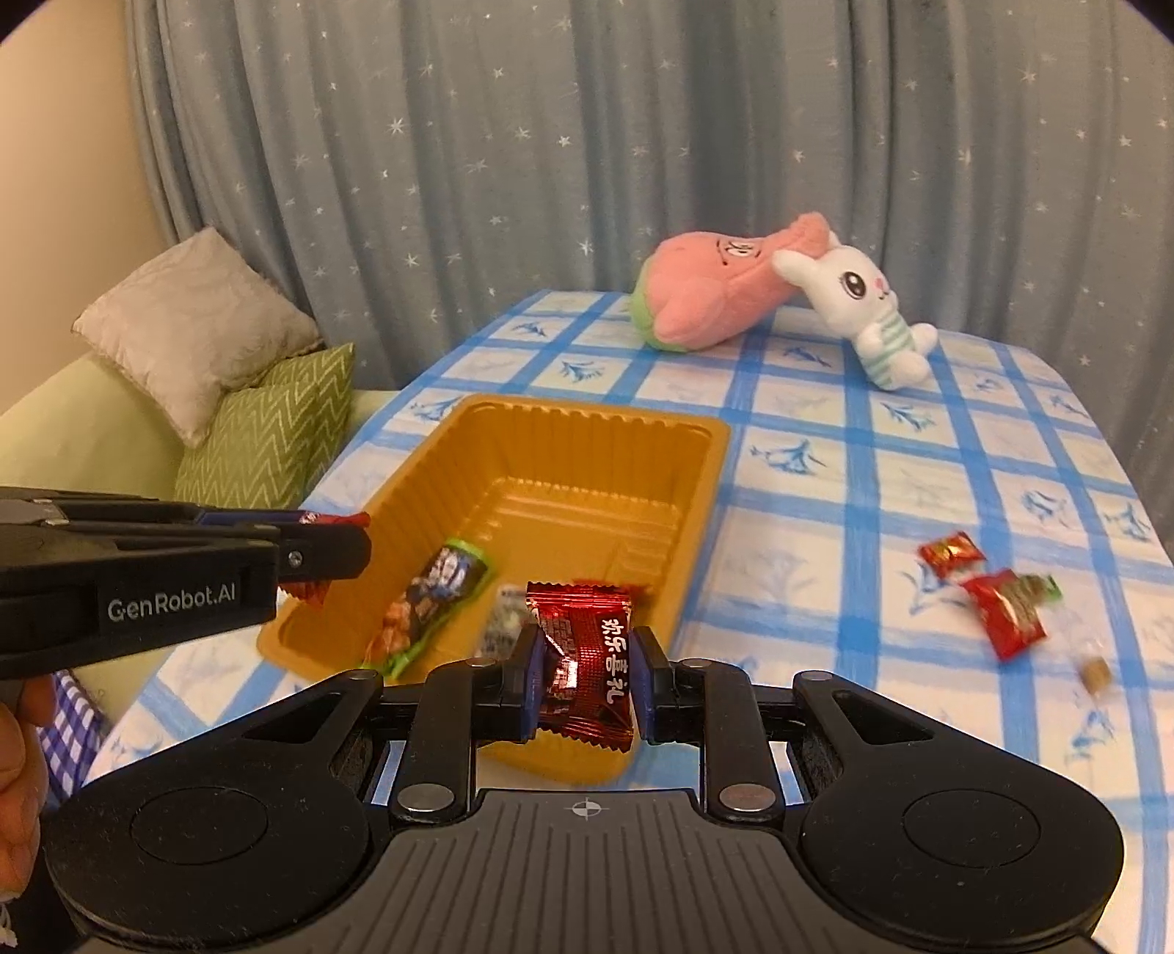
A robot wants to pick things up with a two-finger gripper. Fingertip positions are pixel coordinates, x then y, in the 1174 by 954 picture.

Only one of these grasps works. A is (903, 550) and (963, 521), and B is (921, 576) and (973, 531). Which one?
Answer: B

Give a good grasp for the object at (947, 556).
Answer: [[936, 534], [969, 578]]

